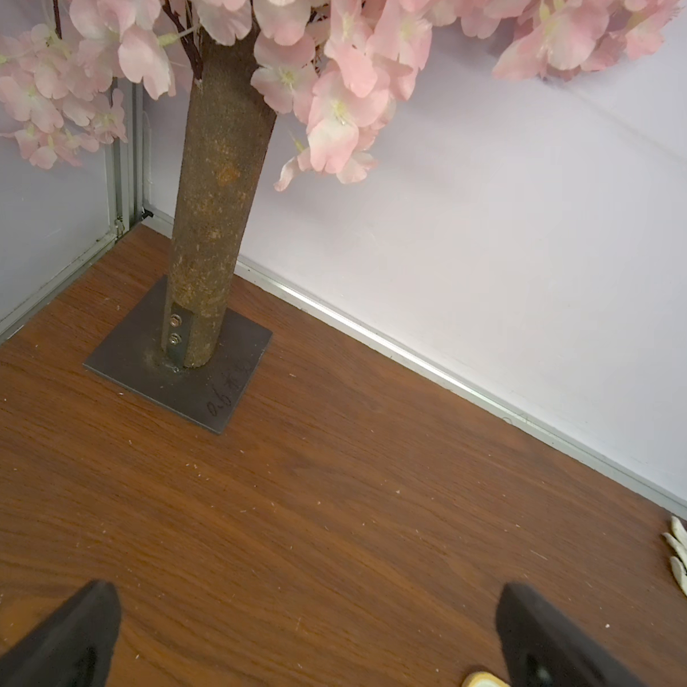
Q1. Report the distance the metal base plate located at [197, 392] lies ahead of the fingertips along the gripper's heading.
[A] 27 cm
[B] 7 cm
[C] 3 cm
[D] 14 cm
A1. [A] 27 cm

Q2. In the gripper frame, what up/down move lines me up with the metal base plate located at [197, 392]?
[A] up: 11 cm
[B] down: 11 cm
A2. [B] down: 11 cm

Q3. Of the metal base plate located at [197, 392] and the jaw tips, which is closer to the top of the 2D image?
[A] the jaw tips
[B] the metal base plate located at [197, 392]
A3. [B] the metal base plate located at [197, 392]

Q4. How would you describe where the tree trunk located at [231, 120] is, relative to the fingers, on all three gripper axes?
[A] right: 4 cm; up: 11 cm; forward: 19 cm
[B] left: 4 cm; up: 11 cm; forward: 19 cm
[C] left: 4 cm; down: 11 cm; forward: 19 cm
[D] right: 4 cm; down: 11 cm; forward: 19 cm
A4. [B] left: 4 cm; up: 11 cm; forward: 19 cm

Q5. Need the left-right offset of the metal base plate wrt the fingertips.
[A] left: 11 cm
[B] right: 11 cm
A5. [A] left: 11 cm

